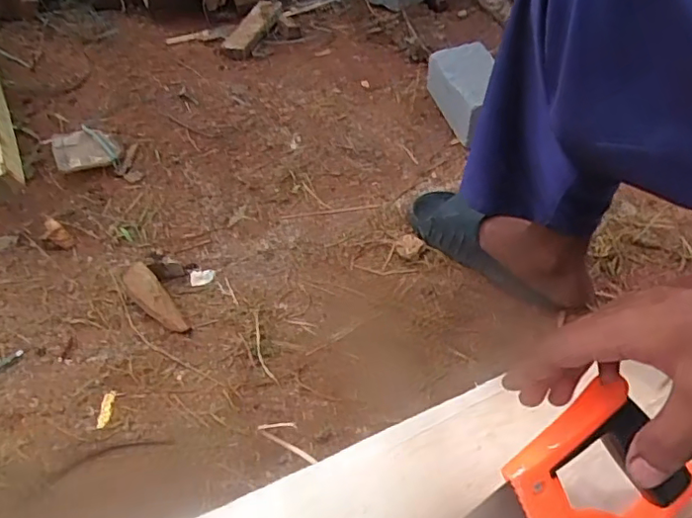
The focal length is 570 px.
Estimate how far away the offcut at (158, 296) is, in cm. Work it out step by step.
Endpoints: (131, 264), (181, 333)
Physical size ≈ 11.7 cm
Size in the image = sqrt((181 - 131)^2 + (333 - 264)^2) = 85 px
Depth = focal length * physical size / size in the image = 570 * 11.7 / 85 = 78.5 cm
